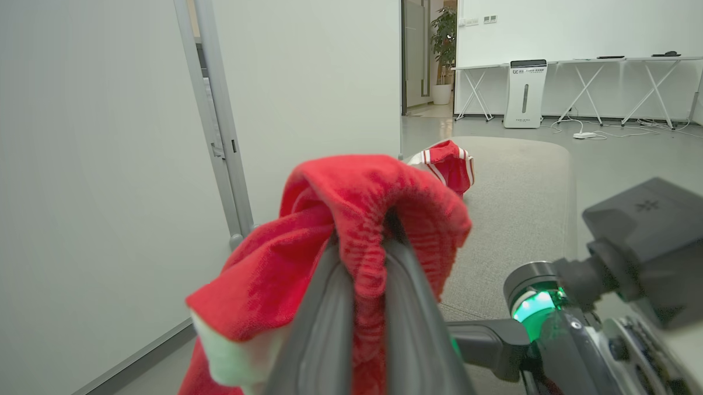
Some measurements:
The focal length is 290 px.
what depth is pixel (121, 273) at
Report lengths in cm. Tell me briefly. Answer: The range from the camera to pixel (121, 273) is 61 cm.
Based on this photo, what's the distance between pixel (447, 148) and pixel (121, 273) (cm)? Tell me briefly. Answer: The estimated distance from pixel (121, 273) to pixel (447, 148) is 72 cm.
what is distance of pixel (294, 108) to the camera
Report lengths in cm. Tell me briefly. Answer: From the viewpoint of this photo, pixel (294, 108) is 91 cm away.
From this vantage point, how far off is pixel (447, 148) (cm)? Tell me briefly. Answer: Pixel (447, 148) sits 51 cm from the camera.
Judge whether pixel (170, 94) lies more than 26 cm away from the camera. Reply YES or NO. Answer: YES
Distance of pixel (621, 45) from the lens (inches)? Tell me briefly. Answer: Pixel (621, 45) lies at roughly 102 in from the camera.
